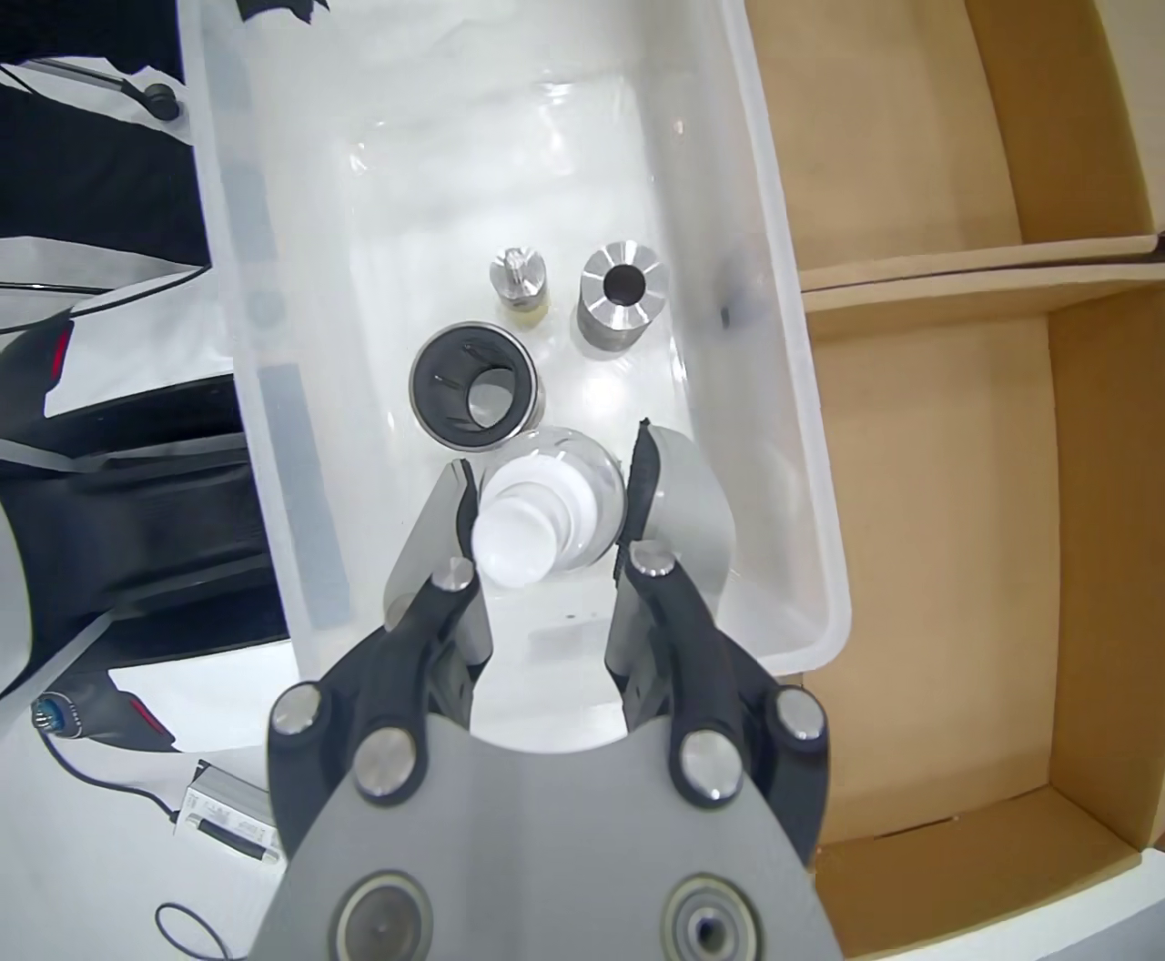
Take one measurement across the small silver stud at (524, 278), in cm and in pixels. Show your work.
Actual span ≈ 2.4 cm
Endpoints: (491, 278), (545, 278)
Apparent span = 545 - 491 = 54 px
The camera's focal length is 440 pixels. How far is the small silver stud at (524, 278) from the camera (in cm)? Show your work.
Depth = focal length × actual span / apparent span = 440 × 2.4 / 54 = 19.6 cm
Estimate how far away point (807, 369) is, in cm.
14.3
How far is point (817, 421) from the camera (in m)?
0.14
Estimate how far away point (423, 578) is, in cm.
9.2
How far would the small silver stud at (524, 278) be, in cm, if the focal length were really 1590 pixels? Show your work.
Depth = focal length × actual span / apparent span = 1590 × 2.4 / 54 = 70.7 cm
